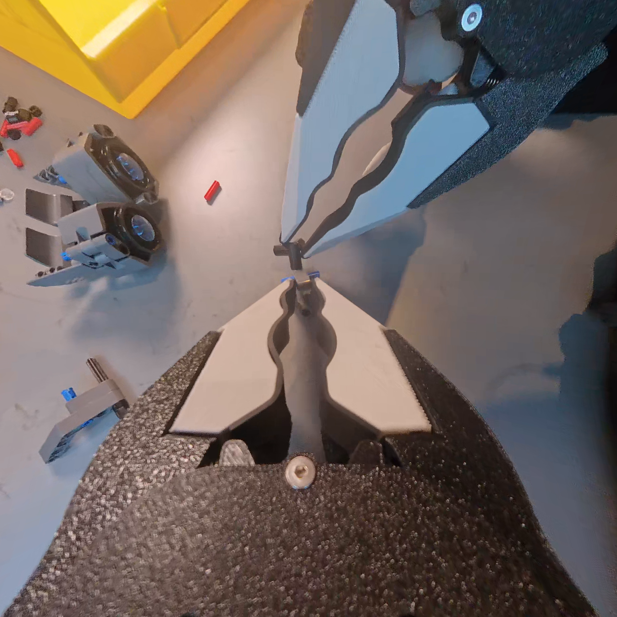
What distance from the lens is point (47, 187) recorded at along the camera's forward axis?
0.640 ft

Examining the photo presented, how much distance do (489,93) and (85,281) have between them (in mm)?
240

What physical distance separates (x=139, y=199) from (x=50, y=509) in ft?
0.61

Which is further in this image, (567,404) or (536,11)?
(567,404)

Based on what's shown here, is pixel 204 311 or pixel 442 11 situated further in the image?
pixel 204 311

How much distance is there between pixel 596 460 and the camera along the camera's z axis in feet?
0.47

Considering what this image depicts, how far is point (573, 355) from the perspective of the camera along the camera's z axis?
0.16m

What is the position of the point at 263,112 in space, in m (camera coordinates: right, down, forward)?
(-0.036, -0.158, 0.209)

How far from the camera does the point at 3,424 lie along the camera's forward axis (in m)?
0.15

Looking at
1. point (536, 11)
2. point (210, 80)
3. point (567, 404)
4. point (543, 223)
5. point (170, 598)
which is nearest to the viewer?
point (170, 598)

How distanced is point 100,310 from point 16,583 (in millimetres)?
147

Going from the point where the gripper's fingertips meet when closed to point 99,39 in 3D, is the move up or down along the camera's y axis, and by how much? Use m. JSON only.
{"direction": "up", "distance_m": 0.148}

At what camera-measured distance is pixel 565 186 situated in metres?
0.19

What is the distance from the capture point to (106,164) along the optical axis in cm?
14.9

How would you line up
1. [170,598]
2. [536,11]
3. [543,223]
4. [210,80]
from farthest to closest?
[210,80] > [543,223] > [536,11] > [170,598]

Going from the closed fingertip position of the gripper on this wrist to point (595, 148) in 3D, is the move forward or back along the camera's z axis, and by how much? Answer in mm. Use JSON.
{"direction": "forward", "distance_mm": 41}

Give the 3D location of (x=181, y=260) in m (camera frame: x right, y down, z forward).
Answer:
(-0.088, -0.033, 0.179)

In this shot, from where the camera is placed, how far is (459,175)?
0.370 feet

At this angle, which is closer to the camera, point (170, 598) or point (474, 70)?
point (170, 598)

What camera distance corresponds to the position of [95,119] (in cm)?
20.9

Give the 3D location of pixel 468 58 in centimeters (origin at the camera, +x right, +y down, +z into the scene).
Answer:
(5.9, -9.3, 9.6)

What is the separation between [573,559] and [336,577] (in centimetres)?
18.5

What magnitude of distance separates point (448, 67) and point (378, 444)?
142 mm

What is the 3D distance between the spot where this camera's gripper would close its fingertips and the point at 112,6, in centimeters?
32.6

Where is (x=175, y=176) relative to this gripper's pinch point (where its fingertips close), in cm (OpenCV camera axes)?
(-10.0, -8.5, 4.3)

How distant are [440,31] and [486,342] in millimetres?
154

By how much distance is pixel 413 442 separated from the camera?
62 mm
